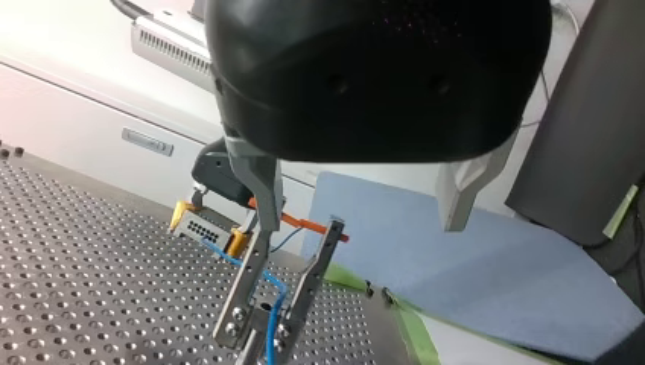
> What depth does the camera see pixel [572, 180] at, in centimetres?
113.7 centimetres
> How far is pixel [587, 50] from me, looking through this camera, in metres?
1.187 metres
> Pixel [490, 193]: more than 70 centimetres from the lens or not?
Yes
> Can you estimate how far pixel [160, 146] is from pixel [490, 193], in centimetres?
89.2 centimetres
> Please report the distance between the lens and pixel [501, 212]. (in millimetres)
1327 millimetres
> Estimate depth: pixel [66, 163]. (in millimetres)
1071 millimetres
